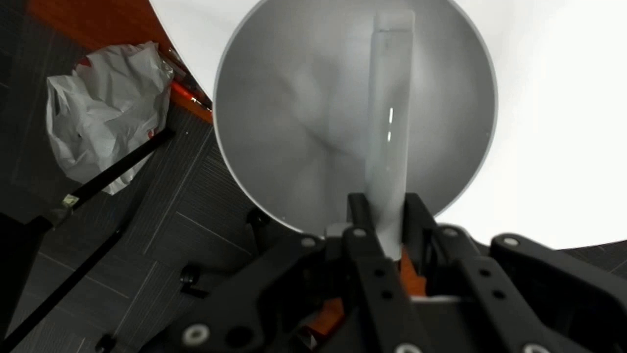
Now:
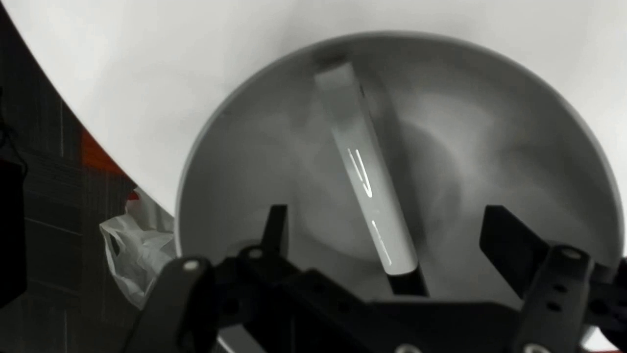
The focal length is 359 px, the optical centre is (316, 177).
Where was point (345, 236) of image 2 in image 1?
[318, 119]
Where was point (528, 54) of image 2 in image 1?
[478, 26]
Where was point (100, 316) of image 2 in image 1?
[11, 178]
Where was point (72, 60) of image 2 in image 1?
out of view
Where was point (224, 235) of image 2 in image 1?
[245, 79]
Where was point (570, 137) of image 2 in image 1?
[481, 79]
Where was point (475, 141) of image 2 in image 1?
[427, 75]
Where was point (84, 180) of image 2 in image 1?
[24, 29]
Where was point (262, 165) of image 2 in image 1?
[282, 40]
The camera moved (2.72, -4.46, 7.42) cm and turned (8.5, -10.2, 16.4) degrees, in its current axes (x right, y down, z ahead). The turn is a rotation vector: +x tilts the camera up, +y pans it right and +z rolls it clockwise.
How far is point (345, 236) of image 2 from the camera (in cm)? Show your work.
In image 1: (318, 119)
Lens distortion: small
Corrected for the turn = (318, 119) rotated by (-8.5, 10.2, -16.4) degrees = (372, 164)
Shift in y = 164 - 236 = -72 px
Pixels from centre = 164 - 177 = -13 px
Depth = (focal length · move down - pixels from centre · move ahead) / shift = (359 · (-4.46) - (-13) · 7.42) / (-72) = (-1601.14 - (-96.46)) / (-72) = -1504.68 / (-72) = 20.9 cm
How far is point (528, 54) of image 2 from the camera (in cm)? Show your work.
In image 1: (478, 26)
Lens distortion: small
Corrected for the turn = (478, 26) rotated by (-8.5, 10.2, -16.4) degrees = (503, 26)
Shift in y = 26 - 54 = -28 px
Pixels from centre = 26 - 177 = -151 px
Depth = (focal length · move down - pixels from centre · move ahead) / shift = (359 · (-4.46) - (-151) · 7.42) / (-28) = (-1601.14 - (-1120.42)) / (-28) = -480.72 / (-28) = 17.2 cm
